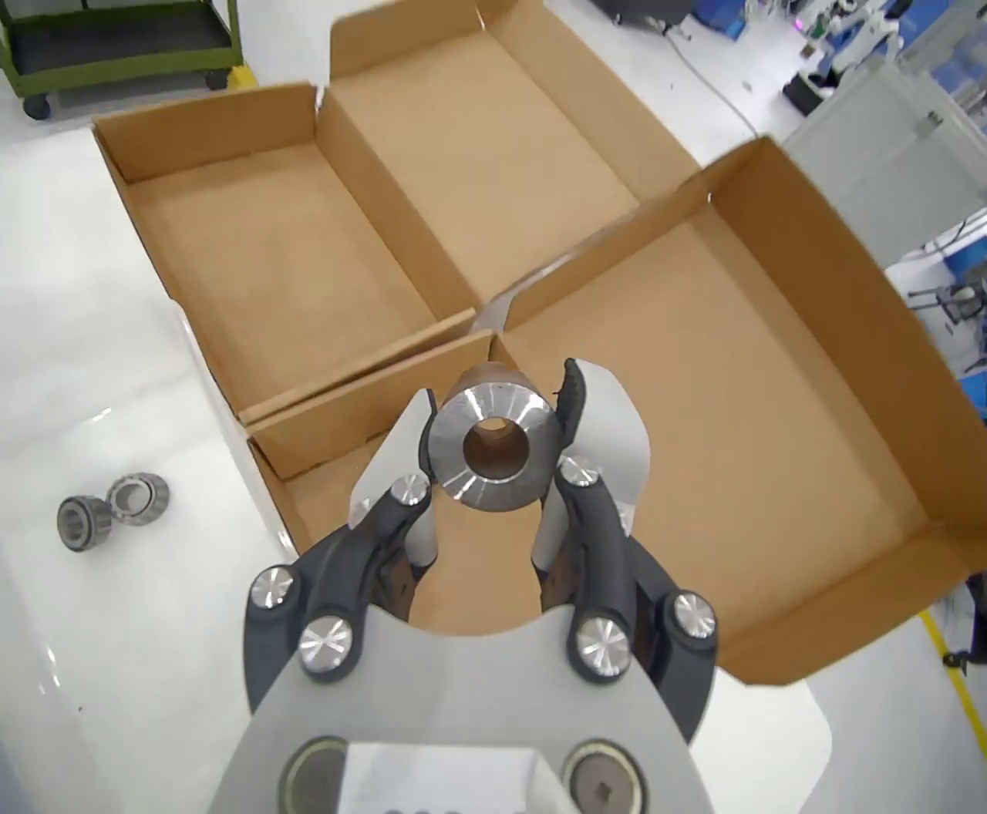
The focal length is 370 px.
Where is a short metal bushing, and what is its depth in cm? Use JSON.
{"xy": [139, 499], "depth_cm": 25.9}
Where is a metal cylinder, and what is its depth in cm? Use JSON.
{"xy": [481, 416], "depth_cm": 10.7}
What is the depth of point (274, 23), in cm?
130.2
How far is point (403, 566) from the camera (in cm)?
8.4
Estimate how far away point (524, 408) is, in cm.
10.7
